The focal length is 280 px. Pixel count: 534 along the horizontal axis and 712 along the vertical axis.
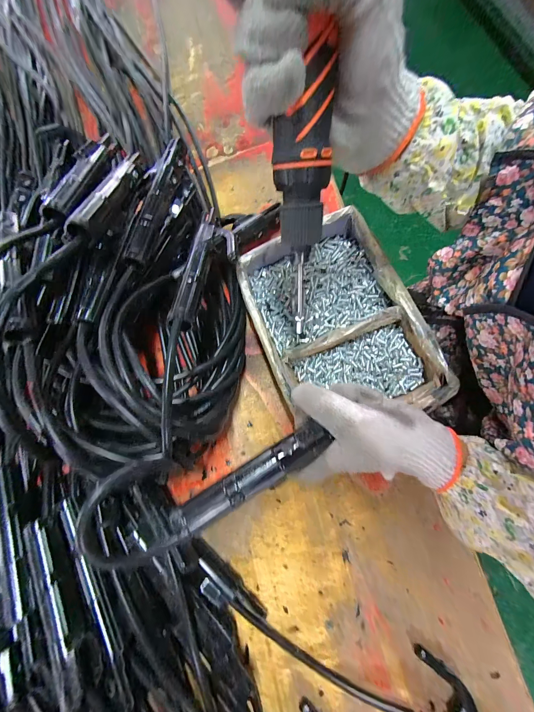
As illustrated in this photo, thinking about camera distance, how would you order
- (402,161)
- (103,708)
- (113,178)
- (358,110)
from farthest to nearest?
(113,178) → (103,708) → (402,161) → (358,110)

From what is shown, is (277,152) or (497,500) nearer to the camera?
(277,152)

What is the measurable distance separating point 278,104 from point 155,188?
0.853ft

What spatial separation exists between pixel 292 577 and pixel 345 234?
0.43 m

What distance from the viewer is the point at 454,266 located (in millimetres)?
302

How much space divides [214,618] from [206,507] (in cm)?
15.9

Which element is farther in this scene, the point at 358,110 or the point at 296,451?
the point at 296,451

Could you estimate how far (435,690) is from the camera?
0.953 ft

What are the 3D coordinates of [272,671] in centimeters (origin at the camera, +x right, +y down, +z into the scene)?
(0.6, 34.1, 30.9)

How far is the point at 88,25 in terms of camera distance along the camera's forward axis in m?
0.51

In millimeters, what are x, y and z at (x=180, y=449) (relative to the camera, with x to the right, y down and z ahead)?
(-85, 92, 279)

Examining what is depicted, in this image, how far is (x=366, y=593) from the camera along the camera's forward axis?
31.7 cm

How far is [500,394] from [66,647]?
0.44m

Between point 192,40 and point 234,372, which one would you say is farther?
point 192,40

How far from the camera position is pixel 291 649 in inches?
12.25

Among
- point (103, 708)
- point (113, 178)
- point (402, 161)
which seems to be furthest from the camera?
point (113, 178)

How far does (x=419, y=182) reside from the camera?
0.763ft

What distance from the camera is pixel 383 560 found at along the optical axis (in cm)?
32.2

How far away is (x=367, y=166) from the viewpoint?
21.6 centimetres

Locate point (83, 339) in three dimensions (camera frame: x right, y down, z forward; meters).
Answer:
(-0.188, -0.017, 0.286)

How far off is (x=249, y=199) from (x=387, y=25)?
319mm

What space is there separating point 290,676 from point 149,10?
1063 mm

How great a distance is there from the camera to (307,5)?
0.441 feet
